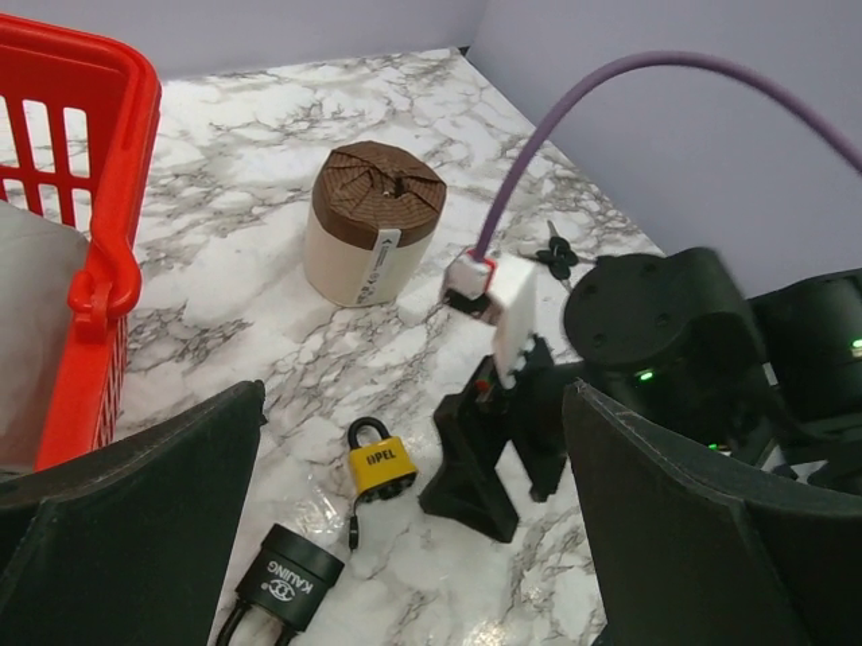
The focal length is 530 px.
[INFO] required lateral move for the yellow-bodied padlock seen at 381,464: left
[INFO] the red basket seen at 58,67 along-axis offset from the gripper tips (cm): 16.3
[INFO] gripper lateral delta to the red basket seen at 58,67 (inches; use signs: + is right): -6.5
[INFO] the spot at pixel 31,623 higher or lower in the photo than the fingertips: lower
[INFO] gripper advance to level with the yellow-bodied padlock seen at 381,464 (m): 0.097
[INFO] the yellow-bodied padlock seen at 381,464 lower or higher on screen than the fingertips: lower
